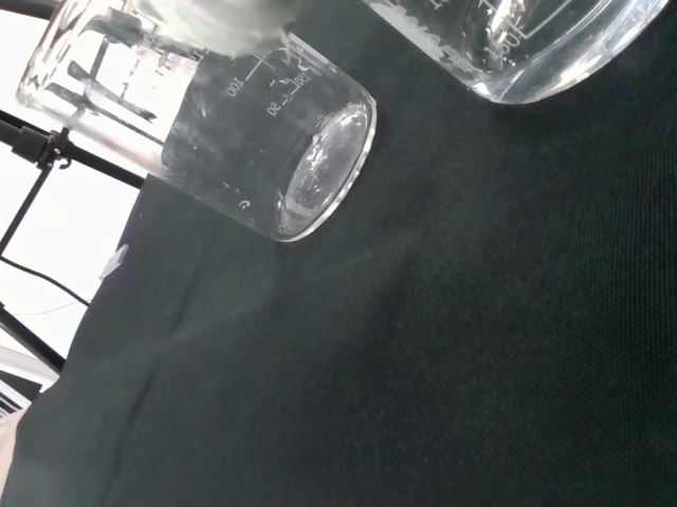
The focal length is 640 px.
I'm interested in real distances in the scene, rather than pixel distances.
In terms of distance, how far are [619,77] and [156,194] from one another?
1.355ft

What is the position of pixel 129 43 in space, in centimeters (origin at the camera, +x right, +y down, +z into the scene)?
(-5.8, -5.8, 17.9)

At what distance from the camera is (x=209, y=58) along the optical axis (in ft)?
0.619

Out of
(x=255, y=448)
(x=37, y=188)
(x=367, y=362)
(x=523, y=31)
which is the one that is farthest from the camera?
(x=37, y=188)

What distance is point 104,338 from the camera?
16.14 inches

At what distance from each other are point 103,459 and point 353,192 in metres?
0.179

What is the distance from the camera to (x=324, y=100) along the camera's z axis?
0.681ft

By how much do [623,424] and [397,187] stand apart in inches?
4.05

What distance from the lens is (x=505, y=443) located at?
0.112 meters

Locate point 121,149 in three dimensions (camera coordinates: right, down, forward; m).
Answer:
(-0.066, -0.032, 0.195)

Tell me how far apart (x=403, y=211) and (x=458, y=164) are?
21 millimetres

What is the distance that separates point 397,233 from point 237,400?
0.255 ft

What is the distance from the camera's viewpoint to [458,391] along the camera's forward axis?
127mm

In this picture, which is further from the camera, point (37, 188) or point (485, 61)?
point (37, 188)

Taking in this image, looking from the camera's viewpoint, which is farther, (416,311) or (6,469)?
(6,469)

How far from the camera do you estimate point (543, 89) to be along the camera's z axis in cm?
14.2

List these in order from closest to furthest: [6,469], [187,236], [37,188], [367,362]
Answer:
[367,362]
[187,236]
[6,469]
[37,188]

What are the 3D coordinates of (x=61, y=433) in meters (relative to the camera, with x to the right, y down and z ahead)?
(-0.163, 0.105, 0.380)

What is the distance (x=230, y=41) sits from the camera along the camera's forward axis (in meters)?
0.191

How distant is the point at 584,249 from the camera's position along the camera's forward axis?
0.117 meters

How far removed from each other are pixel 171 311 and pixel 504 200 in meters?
0.213

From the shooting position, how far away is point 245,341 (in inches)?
8.76

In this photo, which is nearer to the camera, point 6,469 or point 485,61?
point 485,61
